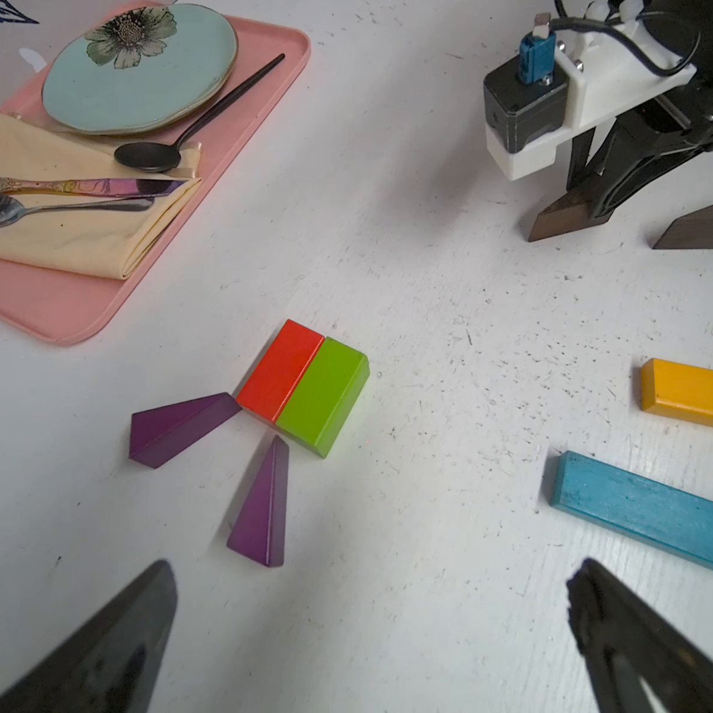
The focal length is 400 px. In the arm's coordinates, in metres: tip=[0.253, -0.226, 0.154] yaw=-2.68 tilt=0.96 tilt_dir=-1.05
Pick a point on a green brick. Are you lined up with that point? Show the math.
Green brick: at (324, 397)
Spot straight below the gripper: (394, 576)
Offset right in the picture ≈ -0.038 m
Offset up in the picture ≈ 0.088 m
Picture right, in the arm's axes = (cos(yaw), sin(yaw)) = (cos(-2.68), sin(-2.68)) = (-0.895, -0.445)
Picture up, in the arm's axes = (-sin(yaw), cos(yaw)) = (0.445, -0.895)
Move = offset right × picture right + offset up × picture up = -0.038 × (-0.895, -0.445) + 0.088 × (0.445, -0.895) = (0.073, -0.062) m
Target = tip + move = (0.253, -0.226) + (0.073, -0.062) = (0.326, -0.288) m
Distance to move = √(0.073² + (-0.062)²) = 0.096 m
Lined up (within 0.02 m)? 0.096 ≥ 0.02, so no
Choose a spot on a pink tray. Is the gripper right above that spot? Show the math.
Pink tray: at (59, 305)
Spot straight below the gripper: (394, 576)
Offset right in the picture ≈ -0.255 m
Offset up in the picture ≈ 0.176 m
Picture right, in the arm's axes = (cos(yaw), sin(yaw)) = (cos(-2.68), sin(-2.68)) = (-0.895, -0.445)
Picture up, in the arm's axes = (-sin(yaw), cos(yaw)) = (0.445, -0.895)
Move = offset right × picture right + offset up × picture up = -0.255 × (-0.895, -0.445) + 0.176 × (0.445, -0.895) = (0.307, -0.044) m
Target = tip + move = (0.253, -0.226) + (0.307, -0.044) = (0.560, -0.270) m
Distance to move = √(0.307² + (-0.044)²) = 0.310 m
Lined up (within 0.02 m)? 0.310 ≥ 0.02, so no
